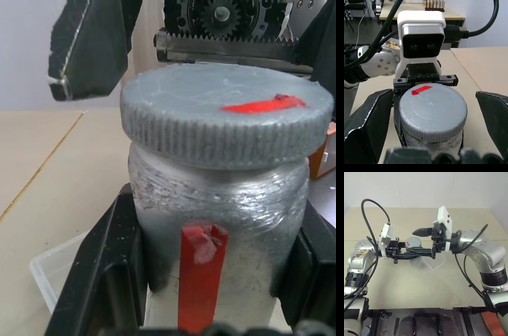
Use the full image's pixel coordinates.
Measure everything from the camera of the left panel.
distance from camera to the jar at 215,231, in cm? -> 5.7 cm
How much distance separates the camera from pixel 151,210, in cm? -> 6.2 cm
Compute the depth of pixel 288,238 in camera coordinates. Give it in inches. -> 2.4 in
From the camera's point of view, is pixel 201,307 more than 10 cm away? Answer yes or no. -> no
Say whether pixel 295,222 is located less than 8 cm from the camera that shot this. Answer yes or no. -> yes
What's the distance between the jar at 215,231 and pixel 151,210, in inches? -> 0.6 in
